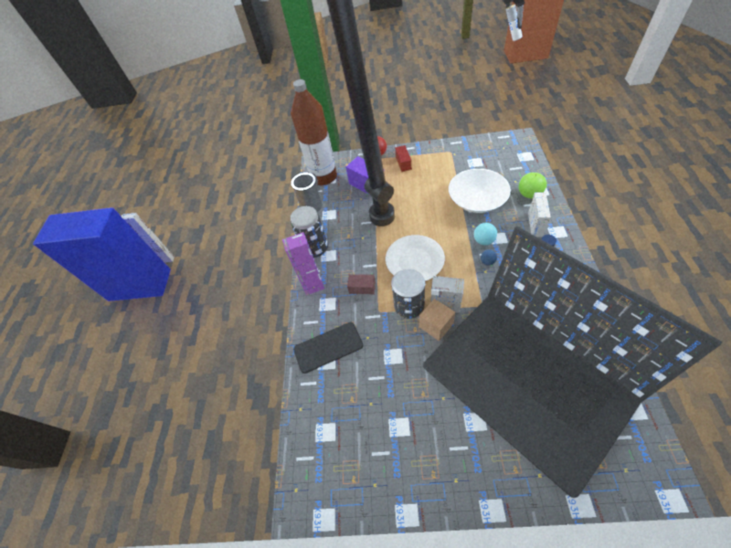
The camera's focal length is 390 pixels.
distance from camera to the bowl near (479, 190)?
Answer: 1.12m
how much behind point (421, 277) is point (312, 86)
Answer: 1.24m
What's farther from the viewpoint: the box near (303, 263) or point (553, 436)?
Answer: the box near (303, 263)
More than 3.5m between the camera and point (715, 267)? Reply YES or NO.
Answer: NO
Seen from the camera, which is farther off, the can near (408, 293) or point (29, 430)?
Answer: point (29, 430)
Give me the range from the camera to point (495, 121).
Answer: 2.51m
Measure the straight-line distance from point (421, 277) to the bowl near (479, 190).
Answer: 0.42m
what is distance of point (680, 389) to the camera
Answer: 1.48m
